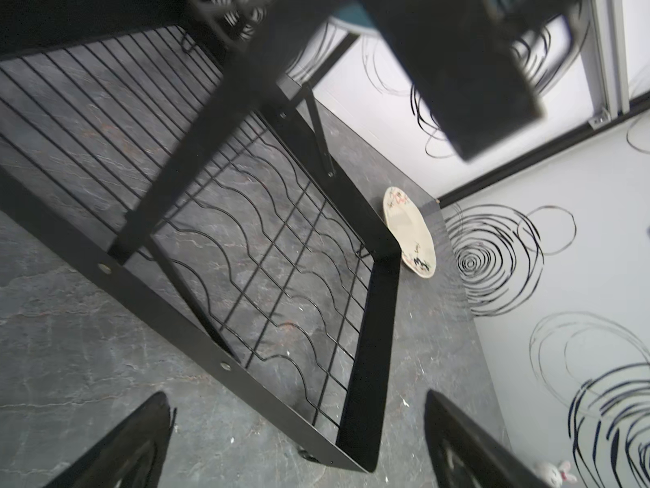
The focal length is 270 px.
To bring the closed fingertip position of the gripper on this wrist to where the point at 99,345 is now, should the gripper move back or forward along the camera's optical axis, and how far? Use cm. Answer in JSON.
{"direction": "forward", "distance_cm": 8.5}

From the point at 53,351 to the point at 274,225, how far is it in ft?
0.755

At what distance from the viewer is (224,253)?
264mm

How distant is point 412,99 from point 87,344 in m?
0.696

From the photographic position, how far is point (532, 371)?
0.697 meters

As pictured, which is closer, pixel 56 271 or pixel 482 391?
pixel 56 271

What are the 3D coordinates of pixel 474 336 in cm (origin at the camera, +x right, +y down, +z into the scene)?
(36.7, 21.6, 71.8)

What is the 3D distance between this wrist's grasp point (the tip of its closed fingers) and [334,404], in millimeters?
249

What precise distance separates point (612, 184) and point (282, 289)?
0.836 meters

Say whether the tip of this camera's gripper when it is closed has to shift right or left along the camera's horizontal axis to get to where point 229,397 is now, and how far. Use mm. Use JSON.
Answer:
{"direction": "left", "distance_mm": 75}

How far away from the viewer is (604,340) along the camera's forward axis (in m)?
0.638

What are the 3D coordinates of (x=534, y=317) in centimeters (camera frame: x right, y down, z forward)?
(51.2, 17.0, 72.5)

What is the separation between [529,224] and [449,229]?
20.5 cm

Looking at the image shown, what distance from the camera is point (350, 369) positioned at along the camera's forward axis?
0.349m

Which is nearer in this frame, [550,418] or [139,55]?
[139,55]

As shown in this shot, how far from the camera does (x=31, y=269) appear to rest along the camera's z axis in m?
0.165

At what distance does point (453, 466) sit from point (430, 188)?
91.1 cm

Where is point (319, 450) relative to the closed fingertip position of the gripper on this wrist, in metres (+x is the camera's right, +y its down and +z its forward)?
(0.005, 0.108, 0.132)

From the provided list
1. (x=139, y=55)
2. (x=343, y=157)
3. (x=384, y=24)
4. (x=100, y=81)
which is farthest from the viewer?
(x=343, y=157)

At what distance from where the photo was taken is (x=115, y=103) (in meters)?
0.241

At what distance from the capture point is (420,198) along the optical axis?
2.627ft

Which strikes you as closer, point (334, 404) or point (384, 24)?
point (384, 24)

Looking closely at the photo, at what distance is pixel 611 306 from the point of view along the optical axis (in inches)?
25.46

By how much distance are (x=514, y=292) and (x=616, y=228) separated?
234 mm

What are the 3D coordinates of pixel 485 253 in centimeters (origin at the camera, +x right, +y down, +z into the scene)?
(46.0, 2.8, 84.3)

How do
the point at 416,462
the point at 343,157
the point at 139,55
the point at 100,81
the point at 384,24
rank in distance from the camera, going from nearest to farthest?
the point at 384,24, the point at 100,81, the point at 139,55, the point at 416,462, the point at 343,157

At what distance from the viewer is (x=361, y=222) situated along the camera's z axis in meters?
0.421
